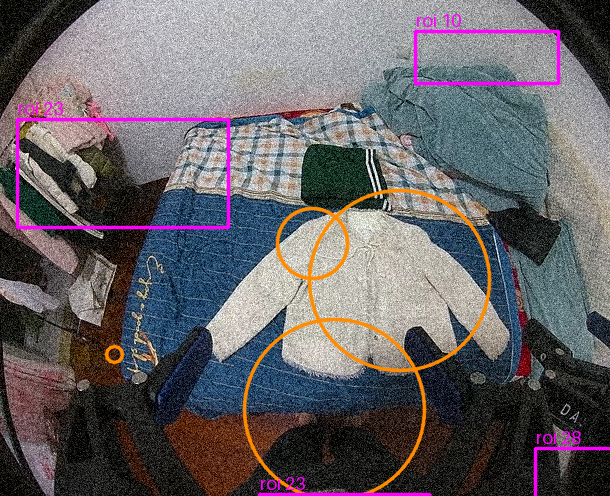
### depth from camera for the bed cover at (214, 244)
0.758m.

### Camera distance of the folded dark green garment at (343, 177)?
0.768m.

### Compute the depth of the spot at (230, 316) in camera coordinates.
0.627m.

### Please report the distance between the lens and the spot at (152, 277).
0.699m.

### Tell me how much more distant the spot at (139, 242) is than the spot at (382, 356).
0.784m.

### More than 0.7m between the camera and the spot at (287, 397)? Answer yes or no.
No.

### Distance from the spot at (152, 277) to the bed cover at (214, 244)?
0.263m.

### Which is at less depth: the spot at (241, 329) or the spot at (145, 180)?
The spot at (241, 329).

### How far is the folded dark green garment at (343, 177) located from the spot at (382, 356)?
0.578m.

